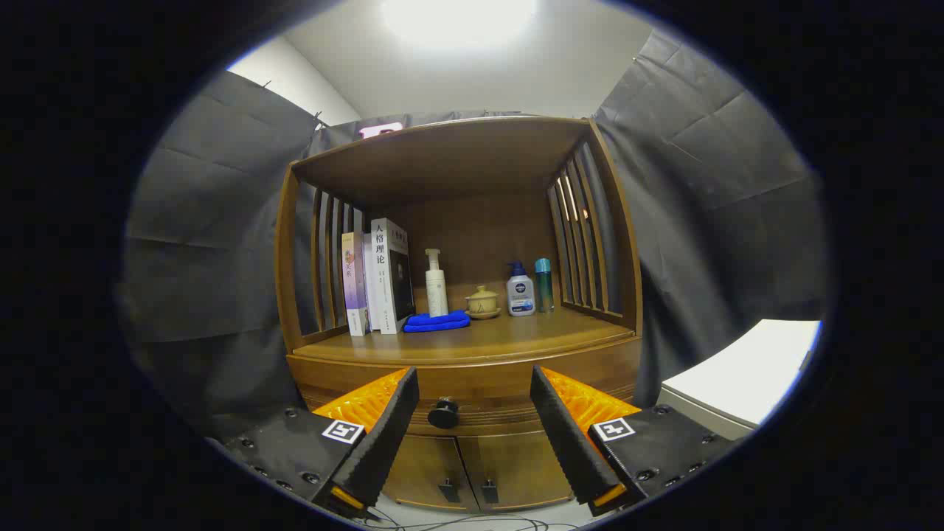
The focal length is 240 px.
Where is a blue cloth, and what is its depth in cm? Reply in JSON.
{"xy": [421, 323], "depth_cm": 45.6}
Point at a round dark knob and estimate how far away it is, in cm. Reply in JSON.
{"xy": [444, 414], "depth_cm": 22.0}
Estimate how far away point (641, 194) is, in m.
0.950
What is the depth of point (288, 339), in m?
0.282
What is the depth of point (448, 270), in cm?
63.6
